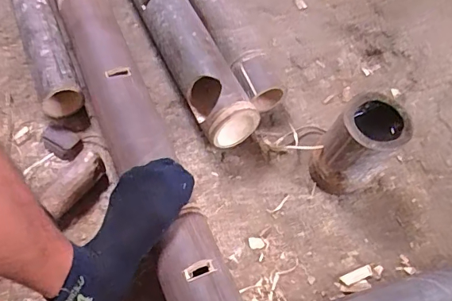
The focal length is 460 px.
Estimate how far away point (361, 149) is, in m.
0.636
